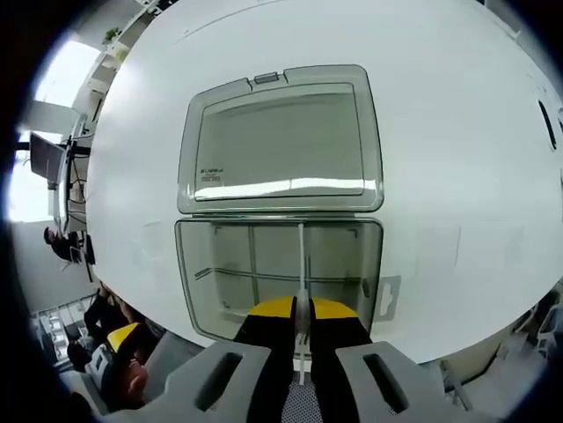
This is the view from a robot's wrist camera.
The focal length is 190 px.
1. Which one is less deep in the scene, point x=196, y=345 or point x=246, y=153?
Point x=246, y=153, it seems.
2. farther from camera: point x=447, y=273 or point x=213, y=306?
Point x=213, y=306 is further.
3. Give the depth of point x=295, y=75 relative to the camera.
It's about 12.1 centimeters away.
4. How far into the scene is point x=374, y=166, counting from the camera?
The camera is 11.3 centimeters from point x=374, y=166.
